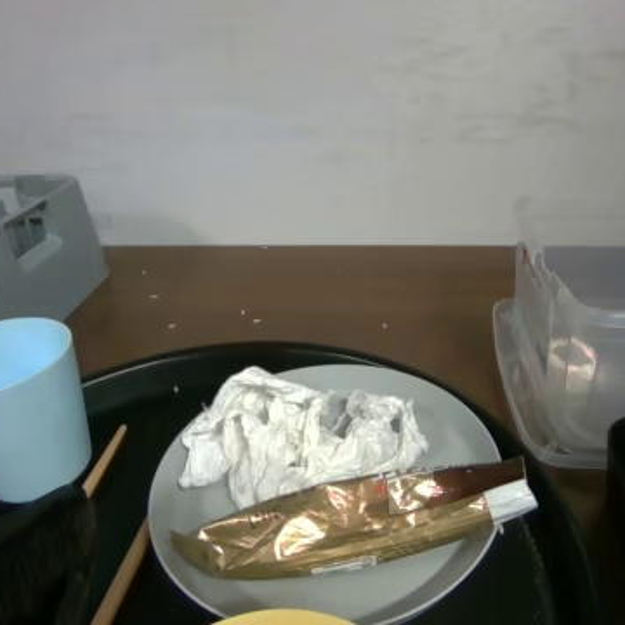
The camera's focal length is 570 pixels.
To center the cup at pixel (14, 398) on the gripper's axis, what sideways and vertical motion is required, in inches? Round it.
7 left, 3 down
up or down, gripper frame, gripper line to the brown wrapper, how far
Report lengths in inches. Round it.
5 down
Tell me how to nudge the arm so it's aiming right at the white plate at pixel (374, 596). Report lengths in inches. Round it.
0 right, 6 down
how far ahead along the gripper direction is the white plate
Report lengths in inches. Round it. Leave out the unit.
4
